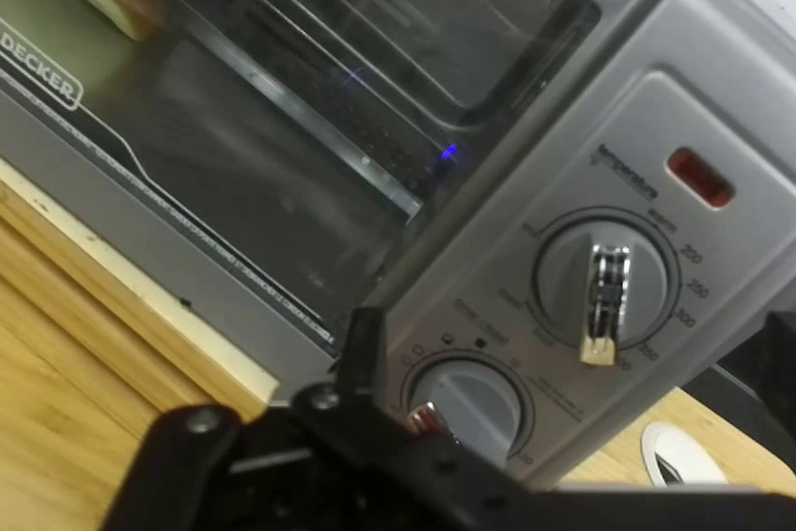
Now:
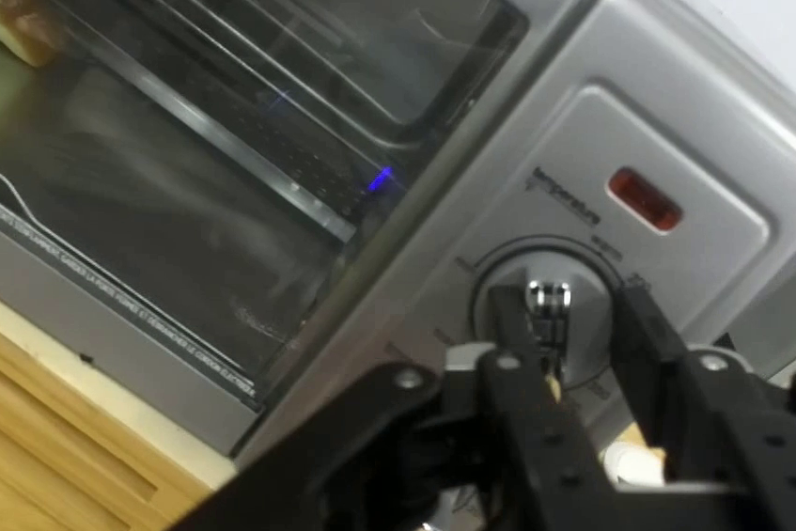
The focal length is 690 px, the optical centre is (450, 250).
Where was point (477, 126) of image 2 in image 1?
[549, 105]
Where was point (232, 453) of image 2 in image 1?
hidden
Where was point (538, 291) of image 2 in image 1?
[601, 258]
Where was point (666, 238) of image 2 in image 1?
[718, 214]
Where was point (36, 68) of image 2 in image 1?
[135, 40]
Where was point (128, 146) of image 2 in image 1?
[215, 115]
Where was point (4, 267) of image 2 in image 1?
[118, 217]
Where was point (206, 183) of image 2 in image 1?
[283, 153]
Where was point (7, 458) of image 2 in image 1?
[108, 389]
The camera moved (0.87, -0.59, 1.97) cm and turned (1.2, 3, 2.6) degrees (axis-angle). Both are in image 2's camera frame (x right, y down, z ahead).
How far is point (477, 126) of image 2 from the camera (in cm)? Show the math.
In image 1: (549, 105)
Lens distortion: small
Corrected for the turn = (549, 105) rotated by (-1.2, -3, -2.6) degrees = (506, 117)
Parallax in x = 506 - 477 = 29 px
Pixels from centre = 506 - 450 = 56 px
Depth = (focal length × move right - pixels from centre × move ahead) / parallax = (690 × 0.87 - 56 × 1.97) / 29 = (600.3 - 110.32) / 29 = 489.98 / 29 = 16.9 cm
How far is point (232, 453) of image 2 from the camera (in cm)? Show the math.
In image 1: hidden, so can't triangulate
Estimated depth ≈ 20.8 cm
